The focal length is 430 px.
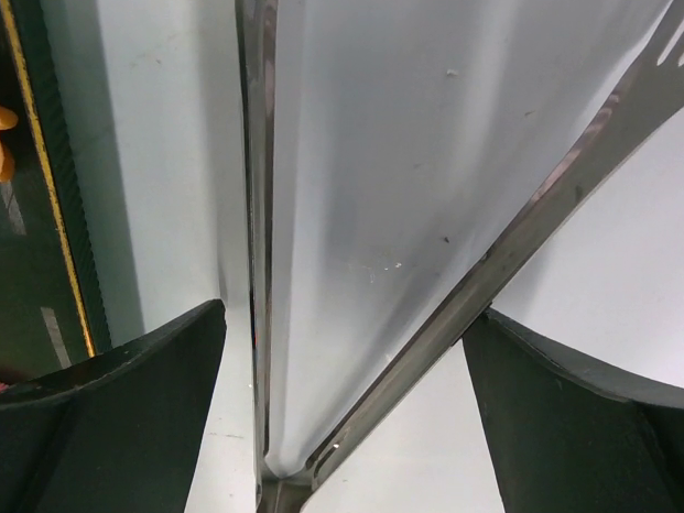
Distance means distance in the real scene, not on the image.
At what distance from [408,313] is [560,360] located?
6.7 centimetres

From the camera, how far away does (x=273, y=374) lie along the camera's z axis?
0.174 m

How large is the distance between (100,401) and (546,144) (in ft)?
0.405

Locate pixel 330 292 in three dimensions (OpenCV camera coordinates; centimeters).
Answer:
(-0.4, 1.3, 15.1)

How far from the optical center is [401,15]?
10.6 cm

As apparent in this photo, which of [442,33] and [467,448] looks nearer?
[442,33]

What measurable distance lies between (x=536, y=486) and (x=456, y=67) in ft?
0.331

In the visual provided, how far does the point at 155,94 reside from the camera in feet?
0.390

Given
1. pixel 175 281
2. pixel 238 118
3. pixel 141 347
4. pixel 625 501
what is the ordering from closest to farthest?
pixel 625 501 < pixel 141 347 < pixel 238 118 < pixel 175 281

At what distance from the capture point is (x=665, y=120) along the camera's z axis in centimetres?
11.4

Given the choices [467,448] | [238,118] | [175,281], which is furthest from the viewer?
[467,448]

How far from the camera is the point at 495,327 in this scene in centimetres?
11.7

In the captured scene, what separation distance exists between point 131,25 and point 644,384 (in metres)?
0.141

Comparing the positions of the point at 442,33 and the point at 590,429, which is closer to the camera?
the point at 590,429

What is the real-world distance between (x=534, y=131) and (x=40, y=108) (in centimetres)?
12.8

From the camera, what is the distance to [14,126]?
11.2cm

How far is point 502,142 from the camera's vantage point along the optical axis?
12.0cm

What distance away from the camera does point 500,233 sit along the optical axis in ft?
0.443

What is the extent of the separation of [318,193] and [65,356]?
126 mm

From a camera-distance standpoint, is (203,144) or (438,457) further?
(438,457)

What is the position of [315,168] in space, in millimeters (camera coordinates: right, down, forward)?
(-8, -26, 128)

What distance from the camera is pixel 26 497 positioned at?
0.205 feet

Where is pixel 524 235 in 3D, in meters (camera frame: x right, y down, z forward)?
(0.058, -0.007, 0.135)
